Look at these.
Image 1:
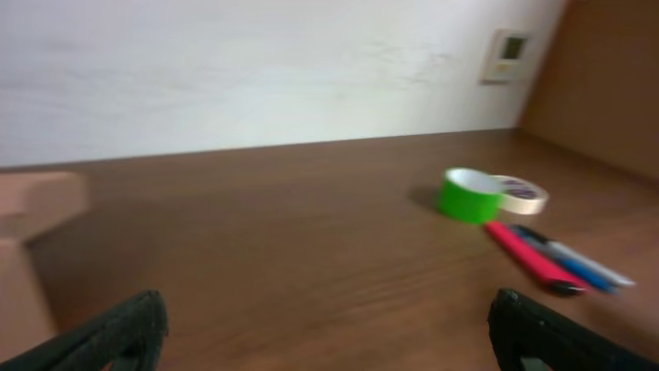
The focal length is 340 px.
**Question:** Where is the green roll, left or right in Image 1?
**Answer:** Right

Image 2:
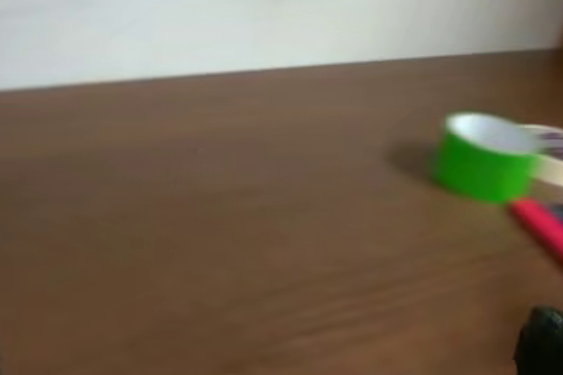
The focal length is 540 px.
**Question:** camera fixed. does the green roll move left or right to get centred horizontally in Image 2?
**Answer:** Left

